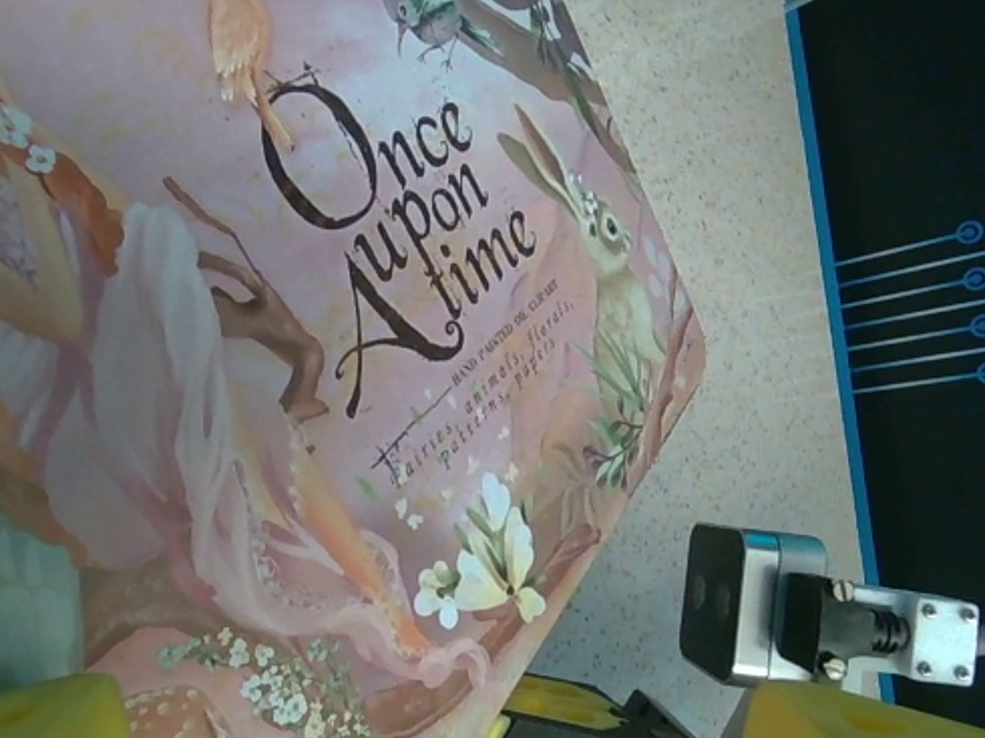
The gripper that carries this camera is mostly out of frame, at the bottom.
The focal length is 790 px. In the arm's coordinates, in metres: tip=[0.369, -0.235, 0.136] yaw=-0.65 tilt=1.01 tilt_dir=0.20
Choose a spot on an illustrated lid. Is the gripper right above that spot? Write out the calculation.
Illustrated lid: at (183, 352)
Where the gripper would land: (252, 691)
Gap right in the image ≈ -0.016 m
Gap up in the image ≈ 0.049 m
Image right, in the arm's axes = (cos(yaw), sin(yaw)) = (cos(-0.65), sin(-0.65)) = (0.796, -0.605)
Image up, in the arm's axes = (-sin(yaw), cos(yaw)) = (0.605, 0.796)
Move = gap right * image right + gap up * image up = -0.016 * (0.796, -0.605) + 0.049 * (0.605, 0.796) = (0.017, 0.049) m
Target = tip + move = (0.369, -0.235) + (0.017, 0.049) = (0.386, -0.186) m
Distance to move = sqrt(0.017^2 + 0.049^2) = 0.052 m
Lined up (within 0.02 m)? 0.052 >= 0.02, so no
